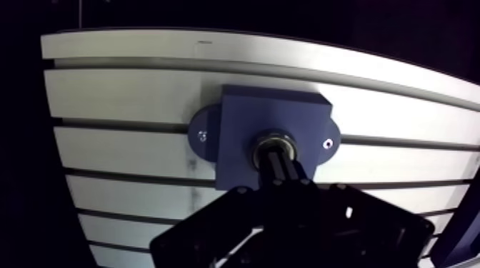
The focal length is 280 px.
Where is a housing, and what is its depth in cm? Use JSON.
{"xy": [271, 107], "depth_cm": 17.5}
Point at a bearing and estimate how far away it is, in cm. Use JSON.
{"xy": [273, 134], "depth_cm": 17.8}
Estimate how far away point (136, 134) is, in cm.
20.7
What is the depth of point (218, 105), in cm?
19.3
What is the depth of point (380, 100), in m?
0.202
